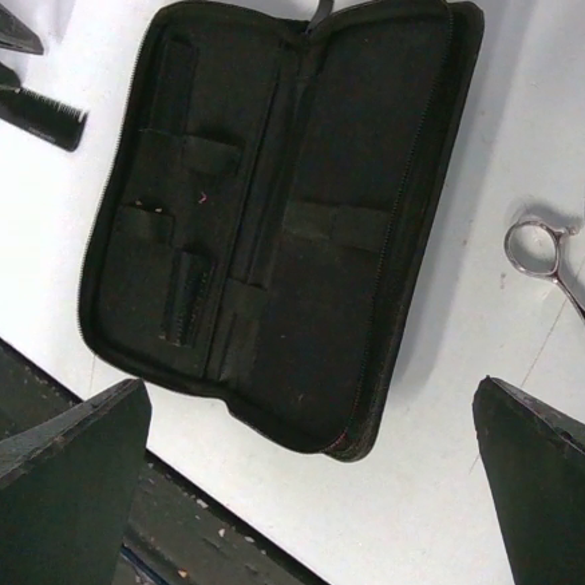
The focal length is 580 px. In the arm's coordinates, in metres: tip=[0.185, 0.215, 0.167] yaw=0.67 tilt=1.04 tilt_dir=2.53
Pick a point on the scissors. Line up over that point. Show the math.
Scissors: pixel (542, 268)
Spot straight below the gripper: (445, 381)
Error right in the picture ≈ 0.047 m
Error up in the picture ≈ 0.052 m
Picture right, in the arm's axes = (cos(yaw), sin(yaw)) = (cos(0.67), sin(0.67)) = (0.784, 0.621)
Picture up, in the arm's axes = (-sin(yaw), cos(yaw)) = (-0.621, 0.784)
Move = error right * picture right + error up * picture up = 0.047 * (0.784, 0.621) + 0.052 * (-0.621, 0.784) = (0.005, 0.070) m
New position = tip + move = (0.185, 0.215) + (0.005, 0.070) = (0.190, 0.285) m
Distance to move = sqrt(0.005^2 + 0.070^2) = 0.070 m
Lined up before the move (within 0.02 m)? 0.070 >= 0.02, so no
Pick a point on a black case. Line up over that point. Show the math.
Black case: pixel (259, 244)
Spot straight below the gripper: (445, 381)
Error right in the picture ≈ -0.100 m
Error up in the picture ≈ 0.075 m
Picture right, in the arm's axes = (cos(yaw), sin(yaw)) = (cos(0.67), sin(0.67)) = (0.784, 0.621)
Picture up, in the arm's axes = (-sin(yaw), cos(yaw)) = (-0.621, 0.784)
Move = error right * picture right + error up * picture up = -0.100 * (0.784, 0.621) + 0.075 * (-0.621, 0.784) = (-0.125, -0.003) m
New position = tip + move = (0.185, 0.215) + (-0.125, -0.003) = (0.060, 0.212) m
Distance to move = sqrt((-0.125)^2 + (-0.003)^2) = 0.125 m
Lined up before the move (within 0.02 m)? 0.125 >= 0.02, so no
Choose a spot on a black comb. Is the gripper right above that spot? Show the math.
Black comb: pixel (54, 121)
Spot straight below the gripper: (445, 381)
Error right in the picture ≈ -0.269 m
Error up in the picture ≈ 0.180 m
Picture right, in the arm's axes = (cos(yaw), sin(yaw)) = (cos(0.67), sin(0.67)) = (0.784, 0.621)
Picture up, in the arm's axes = (-sin(yaw), cos(yaw)) = (-0.621, 0.784)
Move = error right * picture right + error up * picture up = -0.269 * (0.784, 0.621) + 0.180 * (-0.621, 0.784) = (-0.323, -0.026) m
New position = tip + move = (0.185, 0.215) + (-0.323, -0.026) = (-0.138, 0.189) m
Distance to move = sqrt((-0.323)^2 + (-0.026)^2) = 0.324 m
Lined up (within 0.02 m)? 0.324 >= 0.02, so no
